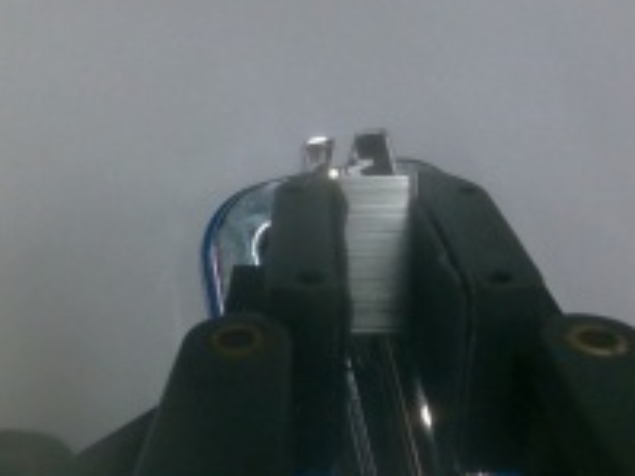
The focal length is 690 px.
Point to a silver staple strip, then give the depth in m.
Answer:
(374, 250), 0.099 m

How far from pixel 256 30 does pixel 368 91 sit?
0.105 feet

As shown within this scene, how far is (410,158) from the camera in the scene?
0.157 meters

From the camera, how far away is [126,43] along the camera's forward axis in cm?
16.6

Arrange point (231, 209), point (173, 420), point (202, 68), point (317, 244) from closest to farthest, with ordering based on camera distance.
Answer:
1. point (173, 420)
2. point (317, 244)
3. point (231, 209)
4. point (202, 68)

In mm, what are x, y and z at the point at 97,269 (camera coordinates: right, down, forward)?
(-47, 7, 149)

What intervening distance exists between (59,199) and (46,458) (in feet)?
0.331

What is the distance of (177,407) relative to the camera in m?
0.063

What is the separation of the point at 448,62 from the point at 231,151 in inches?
2.25

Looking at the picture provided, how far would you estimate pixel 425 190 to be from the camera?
9.7 cm

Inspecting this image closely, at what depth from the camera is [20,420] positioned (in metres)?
0.139

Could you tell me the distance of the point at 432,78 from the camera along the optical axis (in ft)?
0.542

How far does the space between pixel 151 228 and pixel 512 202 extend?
0.264 feet

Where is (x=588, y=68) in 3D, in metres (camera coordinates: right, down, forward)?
(0.066, -0.042, 0.167)

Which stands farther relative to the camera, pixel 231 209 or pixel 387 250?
pixel 231 209

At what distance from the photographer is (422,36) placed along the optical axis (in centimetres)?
16.9

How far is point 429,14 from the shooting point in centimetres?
17.1
